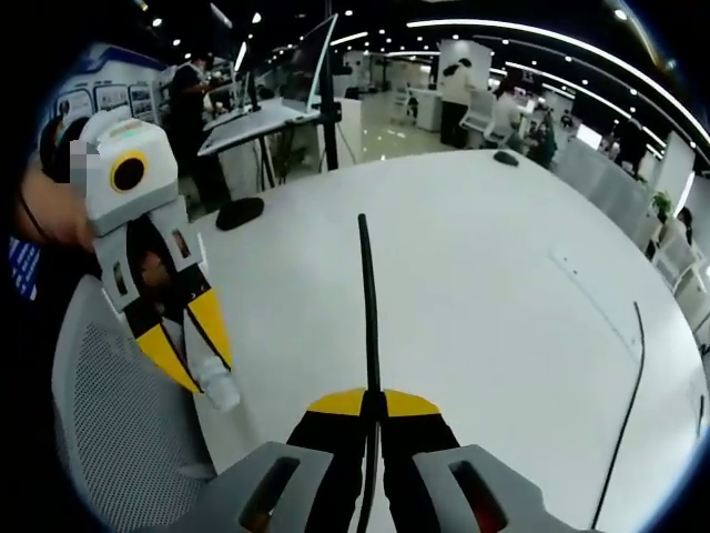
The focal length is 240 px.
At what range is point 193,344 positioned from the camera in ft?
0.741

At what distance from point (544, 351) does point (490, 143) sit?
279.9 centimetres

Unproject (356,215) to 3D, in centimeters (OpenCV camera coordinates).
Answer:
(-1.4, -10.1, 38.9)

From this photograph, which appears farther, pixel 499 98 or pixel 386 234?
pixel 499 98

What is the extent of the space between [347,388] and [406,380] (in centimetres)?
5.8

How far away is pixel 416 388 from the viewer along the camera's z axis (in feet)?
0.679

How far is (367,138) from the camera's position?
305.3 centimetres

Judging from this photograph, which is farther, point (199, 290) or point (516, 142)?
point (516, 142)

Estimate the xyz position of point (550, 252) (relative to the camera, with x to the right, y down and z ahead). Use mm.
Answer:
(354, -44, 344)

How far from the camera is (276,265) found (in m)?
0.314

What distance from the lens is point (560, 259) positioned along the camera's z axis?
33.3 centimetres

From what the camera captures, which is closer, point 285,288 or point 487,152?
point 285,288

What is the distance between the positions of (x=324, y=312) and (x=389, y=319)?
0.246ft

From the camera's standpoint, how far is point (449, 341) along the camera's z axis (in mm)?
240

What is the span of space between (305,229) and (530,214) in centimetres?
48.1

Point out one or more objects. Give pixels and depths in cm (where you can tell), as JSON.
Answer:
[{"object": "gland", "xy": [222, 388], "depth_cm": 9.9}, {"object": "cable", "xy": [366, 301]}]

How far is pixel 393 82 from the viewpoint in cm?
387.3

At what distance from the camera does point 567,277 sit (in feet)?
0.995
